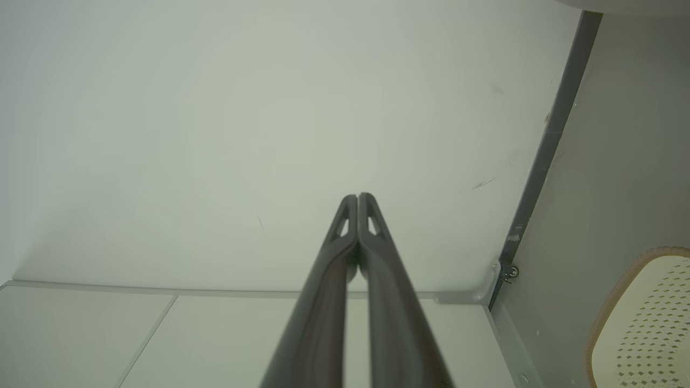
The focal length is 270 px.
Q: dist pixel 290,281 to pixel 448,53 in centimetres? Roughly is fine.
A: approx. 90 cm
Q: closer to camera: pixel 435,147 or pixel 448,53?
A: pixel 448,53
Q: What's the z-distance of pixel 207,332 from the camera in centimetres? Roughly is fine.
A: approx. 94 cm
Q: Which has the larger depth value, pixel 627,123 or pixel 218,105?
A: pixel 218,105
Q: So how far away from us is pixel 121,217 in this picture in centimetres? Roughly is fine.
A: approx. 89 cm
